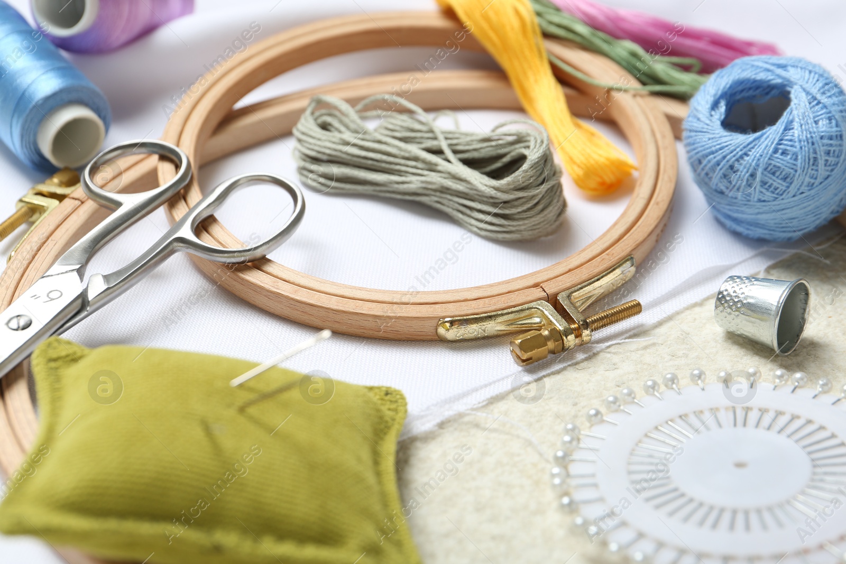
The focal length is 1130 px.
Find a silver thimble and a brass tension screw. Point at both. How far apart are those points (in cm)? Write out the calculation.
Silver thimble: at (764, 310), depth ~ 26.5 cm
Brass tension screw: at (555, 338), depth ~ 26.7 cm
Difference across the image ~ 4.9 cm
Depth difference = 26.7 - 26.5 = 0.2 cm
Total distance = sqrt(difference across the image**2 + depth difference**2) = sqrt(4.9**2 + 0.2**2) = 4.9 cm
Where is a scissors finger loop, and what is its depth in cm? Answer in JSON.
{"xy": [215, 204], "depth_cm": 28.4}
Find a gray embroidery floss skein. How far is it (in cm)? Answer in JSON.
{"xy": [433, 166], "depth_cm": 30.4}
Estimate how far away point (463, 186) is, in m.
0.298
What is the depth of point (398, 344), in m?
0.278
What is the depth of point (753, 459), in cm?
24.4
